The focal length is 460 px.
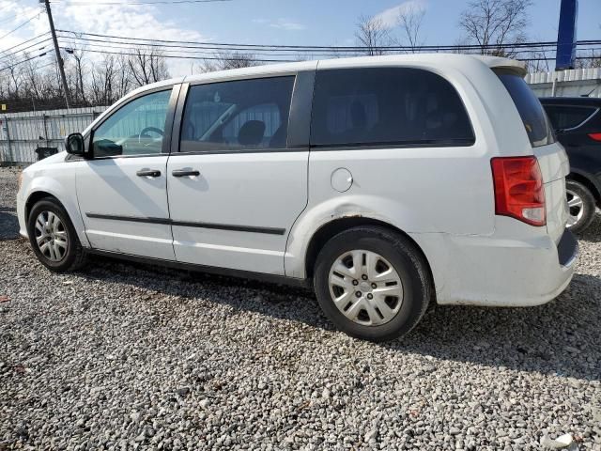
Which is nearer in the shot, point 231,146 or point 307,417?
point 307,417

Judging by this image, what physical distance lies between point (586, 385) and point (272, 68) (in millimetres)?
2786

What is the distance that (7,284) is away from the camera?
4.42 metres

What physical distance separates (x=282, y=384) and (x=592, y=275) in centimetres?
323

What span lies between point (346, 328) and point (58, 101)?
48565 millimetres

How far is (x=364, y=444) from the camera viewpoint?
2.12 metres

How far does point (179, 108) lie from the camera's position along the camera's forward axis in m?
3.65

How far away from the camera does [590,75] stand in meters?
9.90

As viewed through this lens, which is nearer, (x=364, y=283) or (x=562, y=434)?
(x=562, y=434)

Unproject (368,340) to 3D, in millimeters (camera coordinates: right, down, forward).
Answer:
(445, 752, 3027)

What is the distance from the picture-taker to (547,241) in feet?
8.47

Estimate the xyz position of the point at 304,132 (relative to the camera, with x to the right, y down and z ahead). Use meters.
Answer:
(0.03, -0.61, 3.06)

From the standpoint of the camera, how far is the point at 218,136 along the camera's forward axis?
3.43 m

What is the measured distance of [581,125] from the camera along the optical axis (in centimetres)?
556

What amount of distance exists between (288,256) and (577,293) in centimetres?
244

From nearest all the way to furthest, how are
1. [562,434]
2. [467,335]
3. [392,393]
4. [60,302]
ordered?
[562,434]
[392,393]
[467,335]
[60,302]

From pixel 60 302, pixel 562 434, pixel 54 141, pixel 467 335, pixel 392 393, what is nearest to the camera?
pixel 562 434

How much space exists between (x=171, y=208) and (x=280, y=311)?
117 cm

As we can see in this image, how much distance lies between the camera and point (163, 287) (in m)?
4.20

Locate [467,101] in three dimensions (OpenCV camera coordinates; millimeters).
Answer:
(946, -706, 2631)

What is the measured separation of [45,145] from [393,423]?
19027mm

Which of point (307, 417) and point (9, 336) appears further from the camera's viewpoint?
point (9, 336)

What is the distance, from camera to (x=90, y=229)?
4188 mm
